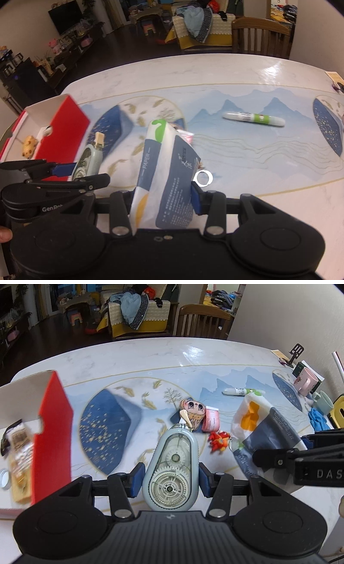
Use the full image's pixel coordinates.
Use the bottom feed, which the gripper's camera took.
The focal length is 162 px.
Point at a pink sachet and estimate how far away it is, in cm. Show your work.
Pixel: (211, 422)
Opposite edges: (210, 432), (214, 407)
Span in the image = √((214 - 210)² + (432 - 407)²) = 25 px
True span ≈ 4.7 cm
Depth = focal length · true span / span in the image = 162 · 4.7 / 25 = 30.5 cm
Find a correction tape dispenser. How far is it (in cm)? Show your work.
Pixel: (172, 471)
Opposite edges: (148, 466), (198, 466)
Span in the image = 198 - 148 = 50 px
True span ≈ 4.3 cm
Depth = focal length · true span / span in the image = 162 · 4.3 / 50 = 13.9 cm
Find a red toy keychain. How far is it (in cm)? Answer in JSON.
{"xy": [218, 441], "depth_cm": 27.6}
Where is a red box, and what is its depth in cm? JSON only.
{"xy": [53, 435], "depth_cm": 17.9}
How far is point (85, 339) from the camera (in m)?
1.803
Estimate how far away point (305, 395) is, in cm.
46.5
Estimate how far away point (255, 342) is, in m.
0.876
